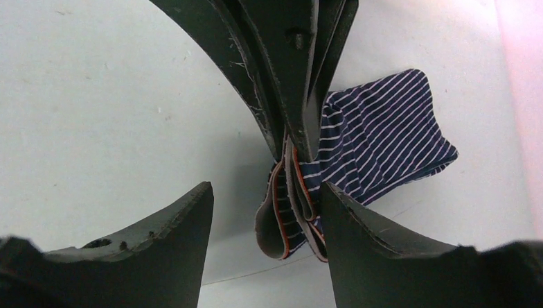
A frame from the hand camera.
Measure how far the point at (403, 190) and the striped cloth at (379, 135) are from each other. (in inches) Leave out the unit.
3.2
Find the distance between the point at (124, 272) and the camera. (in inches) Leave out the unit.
2.2
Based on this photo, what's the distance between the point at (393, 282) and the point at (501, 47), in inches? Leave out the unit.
25.5
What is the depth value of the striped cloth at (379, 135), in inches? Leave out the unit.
9.8
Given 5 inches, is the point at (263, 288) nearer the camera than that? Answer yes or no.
no
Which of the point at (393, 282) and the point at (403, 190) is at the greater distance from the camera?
point at (403, 190)
